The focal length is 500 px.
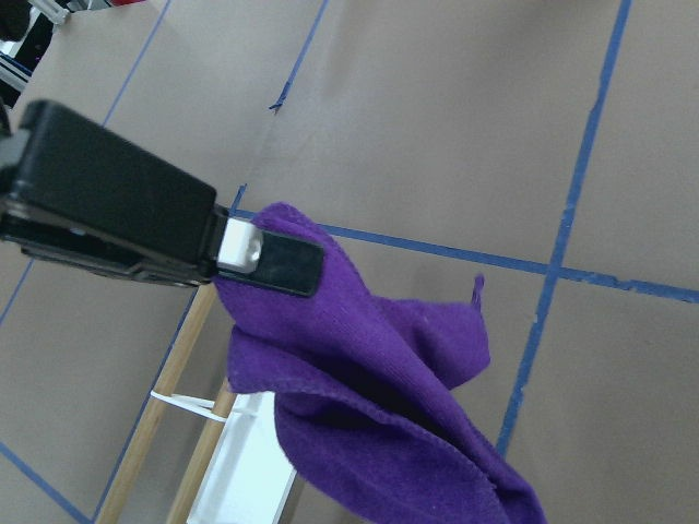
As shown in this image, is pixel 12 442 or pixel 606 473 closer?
pixel 606 473

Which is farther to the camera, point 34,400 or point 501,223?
point 34,400

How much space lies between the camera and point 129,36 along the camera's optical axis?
3.229 feet

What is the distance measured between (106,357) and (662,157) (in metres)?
0.669

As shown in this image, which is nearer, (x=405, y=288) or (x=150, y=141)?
(x=405, y=288)

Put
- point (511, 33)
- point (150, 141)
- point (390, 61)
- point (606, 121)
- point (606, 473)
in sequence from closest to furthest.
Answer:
point (606, 473)
point (606, 121)
point (511, 33)
point (390, 61)
point (150, 141)

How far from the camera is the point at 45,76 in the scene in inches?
43.76

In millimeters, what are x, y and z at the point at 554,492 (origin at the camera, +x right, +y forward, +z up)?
(150, 372, -172)

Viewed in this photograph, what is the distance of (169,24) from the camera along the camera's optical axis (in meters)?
0.925

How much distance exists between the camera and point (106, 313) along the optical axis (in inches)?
27.62

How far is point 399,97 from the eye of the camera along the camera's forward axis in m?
0.589

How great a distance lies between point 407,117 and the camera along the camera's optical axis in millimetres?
573

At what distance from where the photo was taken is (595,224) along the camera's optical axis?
0.429m

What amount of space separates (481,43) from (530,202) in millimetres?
213

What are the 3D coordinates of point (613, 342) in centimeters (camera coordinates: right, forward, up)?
(20.3, 39.1, -6.3)

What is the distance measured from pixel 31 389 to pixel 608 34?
2.778 feet

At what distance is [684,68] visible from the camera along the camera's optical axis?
1.452 ft

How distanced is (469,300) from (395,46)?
34.7 cm

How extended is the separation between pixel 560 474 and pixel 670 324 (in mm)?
138

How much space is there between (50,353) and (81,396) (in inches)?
4.46

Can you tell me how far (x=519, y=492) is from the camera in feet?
0.827

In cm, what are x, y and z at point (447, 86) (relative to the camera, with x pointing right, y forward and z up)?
(10.7, 56.2, 19.3)

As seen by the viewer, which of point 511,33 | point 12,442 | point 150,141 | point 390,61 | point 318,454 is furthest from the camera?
point 150,141
